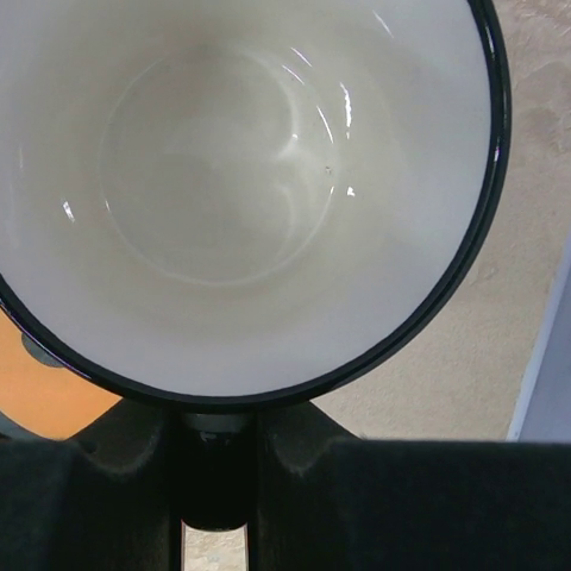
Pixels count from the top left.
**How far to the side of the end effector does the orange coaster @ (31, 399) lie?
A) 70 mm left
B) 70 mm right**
A

